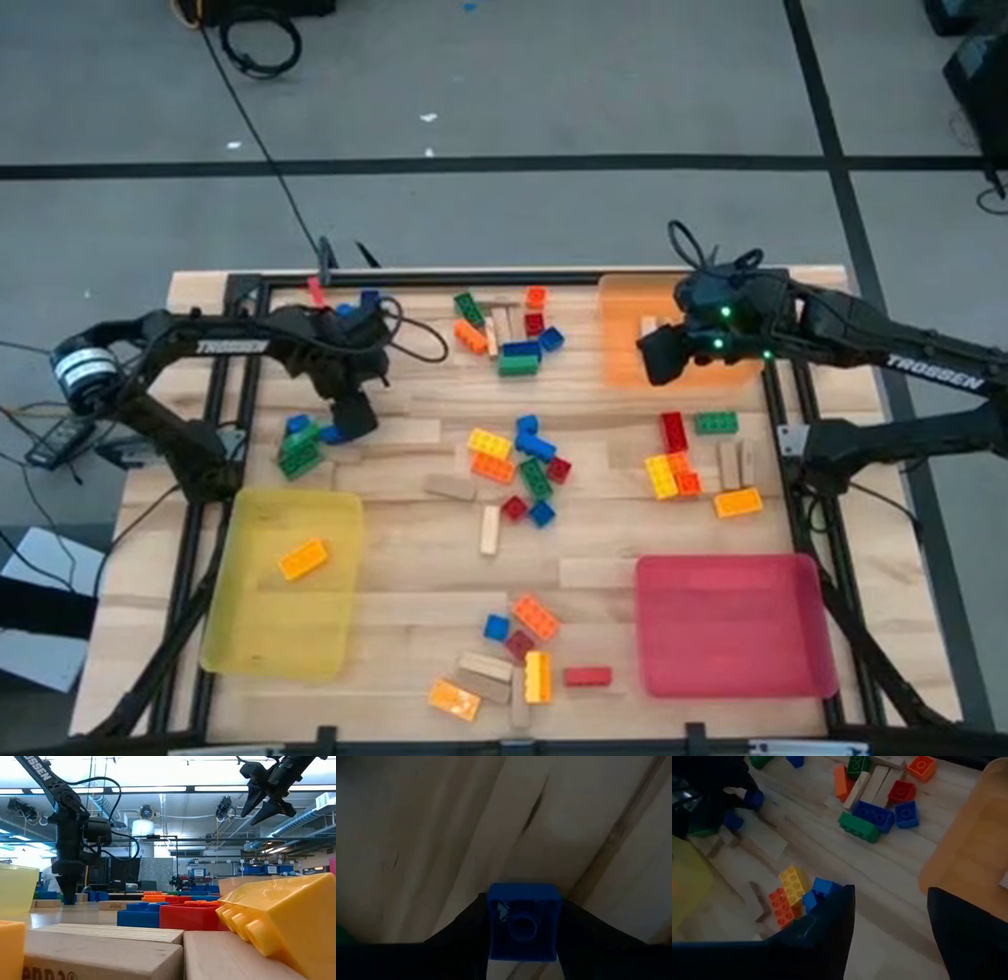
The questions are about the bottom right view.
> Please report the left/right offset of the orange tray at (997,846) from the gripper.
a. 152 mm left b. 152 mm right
b.
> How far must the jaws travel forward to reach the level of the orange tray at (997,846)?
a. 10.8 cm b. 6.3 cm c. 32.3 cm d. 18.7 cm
d.
